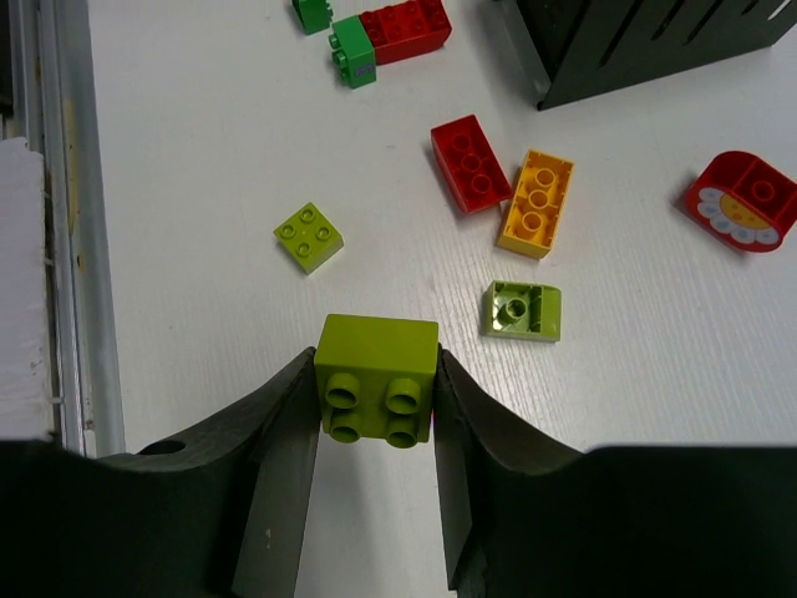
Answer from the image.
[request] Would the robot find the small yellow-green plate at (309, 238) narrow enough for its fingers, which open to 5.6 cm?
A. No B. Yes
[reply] B
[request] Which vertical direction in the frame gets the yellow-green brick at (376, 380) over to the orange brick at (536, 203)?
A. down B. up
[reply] B
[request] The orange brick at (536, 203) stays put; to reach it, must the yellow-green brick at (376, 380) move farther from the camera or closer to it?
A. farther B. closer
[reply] A
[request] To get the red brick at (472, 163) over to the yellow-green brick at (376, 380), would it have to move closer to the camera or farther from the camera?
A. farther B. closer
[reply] B
